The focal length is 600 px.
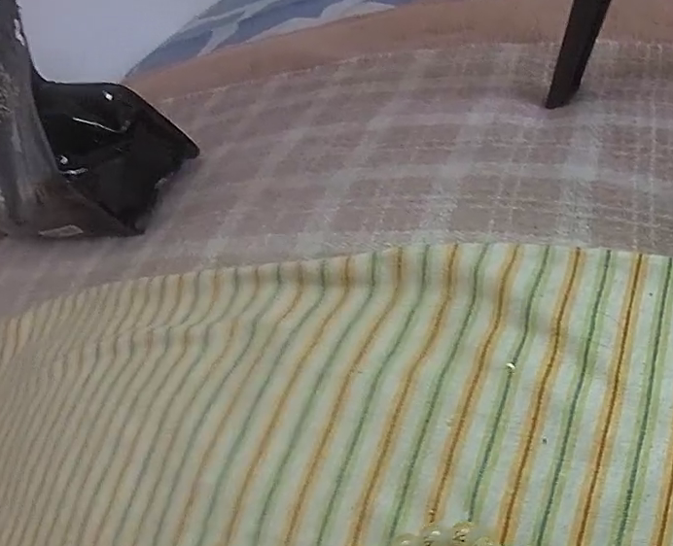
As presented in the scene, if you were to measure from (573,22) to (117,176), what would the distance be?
223 mm

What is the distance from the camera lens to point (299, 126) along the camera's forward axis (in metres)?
0.308

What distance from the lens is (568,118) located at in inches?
9.31

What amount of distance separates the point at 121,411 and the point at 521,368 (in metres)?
0.144

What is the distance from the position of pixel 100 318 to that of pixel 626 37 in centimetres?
28.8

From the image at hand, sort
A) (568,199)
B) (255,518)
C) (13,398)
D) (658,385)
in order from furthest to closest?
(13,398)
(568,199)
(255,518)
(658,385)

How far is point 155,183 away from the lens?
1.040ft

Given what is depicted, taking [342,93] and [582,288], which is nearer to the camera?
[582,288]

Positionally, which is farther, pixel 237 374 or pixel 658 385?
pixel 237 374

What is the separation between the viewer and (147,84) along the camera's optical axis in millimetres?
507

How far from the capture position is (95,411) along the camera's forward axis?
21.7cm

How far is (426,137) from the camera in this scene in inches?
10.08

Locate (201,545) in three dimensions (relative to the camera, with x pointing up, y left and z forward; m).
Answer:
(-0.073, 0.042, 0.156)

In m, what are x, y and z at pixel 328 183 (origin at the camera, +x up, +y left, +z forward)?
(0.039, 0.005, 0.257)

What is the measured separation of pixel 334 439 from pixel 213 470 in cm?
4.1

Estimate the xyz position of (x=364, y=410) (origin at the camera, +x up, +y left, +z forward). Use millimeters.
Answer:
(-38, -8, 164)

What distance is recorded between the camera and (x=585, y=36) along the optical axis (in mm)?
222

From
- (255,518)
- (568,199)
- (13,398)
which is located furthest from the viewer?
(13,398)

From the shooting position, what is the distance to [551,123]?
0.237m

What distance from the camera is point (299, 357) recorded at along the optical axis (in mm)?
188

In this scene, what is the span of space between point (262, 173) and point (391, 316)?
13.2 cm

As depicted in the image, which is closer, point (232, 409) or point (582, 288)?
point (582, 288)

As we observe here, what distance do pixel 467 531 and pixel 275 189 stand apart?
0.599ft
